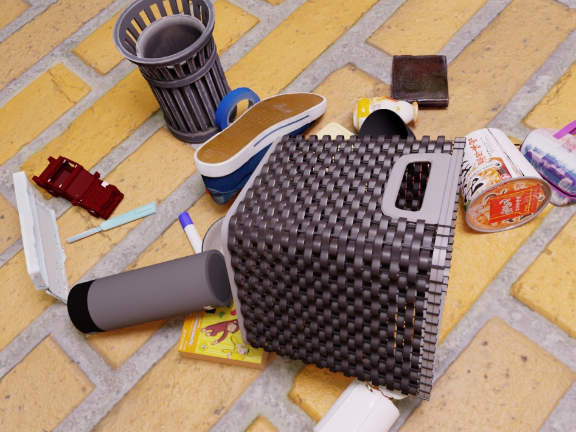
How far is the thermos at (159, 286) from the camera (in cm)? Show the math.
Edges: (67, 311), (227, 275)
True size across the view ~ 24.3 cm
Size in the image = sqrt((227 - 67)**2 + (311 - 275)**2) = 164 px
Focal length ~ 560 px
Depth = focal length * true size / size in the image = 560 * 24.3 / 164 = 83.0 cm
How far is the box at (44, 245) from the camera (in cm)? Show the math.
Edges: (24, 171), (42, 290)
True size across the view ~ 19.6 cm
Size in the image = sqrt((42 - 24)**2 + (290 - 171)**2) = 120 px
Depth = focal length * true size / size in the image = 560 * 19.6 / 120 = 91.5 cm
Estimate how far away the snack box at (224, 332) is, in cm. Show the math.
Edges: (179, 340), (274, 355)
True size across the view ~ 14.4 cm
Size in the image = sqrt((274 - 179)**2 + (355 - 340)**2) = 96 px
Depth = focal length * true size / size in the image = 560 * 14.4 / 96 = 84.0 cm
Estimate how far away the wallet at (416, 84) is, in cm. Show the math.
Edges: (391, 82), (448, 82)
True size across the view ~ 10.2 cm
Size in the image = 448 - 391 = 57 px
Depth = focal length * true size / size in the image = 560 * 10.2 / 57 = 100.2 cm
